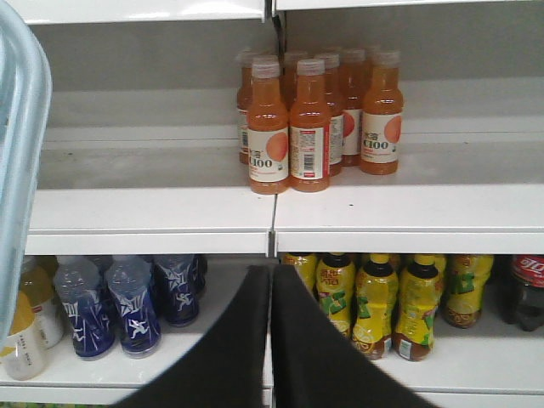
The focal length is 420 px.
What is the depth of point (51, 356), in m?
0.761
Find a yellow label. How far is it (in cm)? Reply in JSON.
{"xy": [376, 292], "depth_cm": 66.9}
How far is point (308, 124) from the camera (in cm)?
61.4
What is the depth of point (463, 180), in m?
0.675
